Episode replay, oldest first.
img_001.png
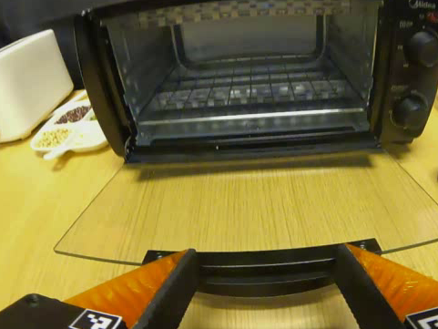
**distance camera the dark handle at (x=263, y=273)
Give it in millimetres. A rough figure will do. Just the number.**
150

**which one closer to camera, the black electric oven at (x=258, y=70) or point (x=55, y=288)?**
point (x=55, y=288)

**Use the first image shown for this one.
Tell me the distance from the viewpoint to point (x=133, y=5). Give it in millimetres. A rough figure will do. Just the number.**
195

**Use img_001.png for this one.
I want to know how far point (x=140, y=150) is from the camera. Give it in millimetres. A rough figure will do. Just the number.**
288

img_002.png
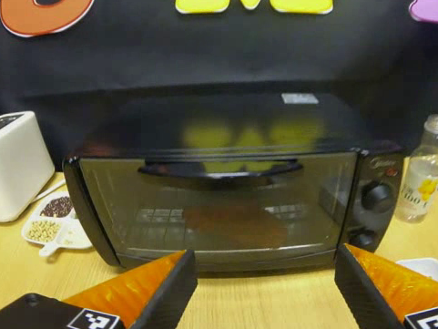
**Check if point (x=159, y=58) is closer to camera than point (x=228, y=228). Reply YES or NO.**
NO

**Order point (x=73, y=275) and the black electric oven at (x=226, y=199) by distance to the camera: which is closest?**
black electric oven at (x=226, y=199)

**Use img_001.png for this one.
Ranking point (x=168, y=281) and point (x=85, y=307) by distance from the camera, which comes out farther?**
point (x=168, y=281)

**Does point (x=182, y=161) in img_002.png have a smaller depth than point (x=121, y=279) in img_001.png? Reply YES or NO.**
NO

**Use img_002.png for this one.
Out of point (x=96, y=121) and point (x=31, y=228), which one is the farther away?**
point (x=96, y=121)

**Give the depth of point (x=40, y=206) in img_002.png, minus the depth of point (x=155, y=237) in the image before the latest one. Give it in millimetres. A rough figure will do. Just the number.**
194

